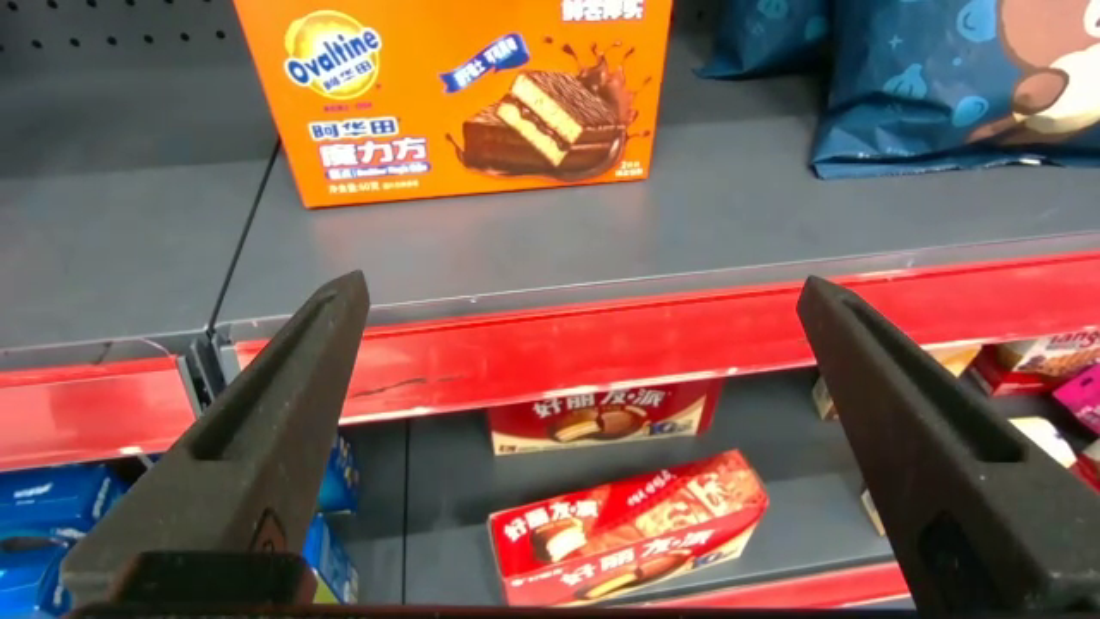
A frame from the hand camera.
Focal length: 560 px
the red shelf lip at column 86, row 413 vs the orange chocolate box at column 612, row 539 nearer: the red shelf lip
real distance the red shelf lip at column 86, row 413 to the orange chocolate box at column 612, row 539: 38.2 cm
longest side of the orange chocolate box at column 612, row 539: 24.3 cm
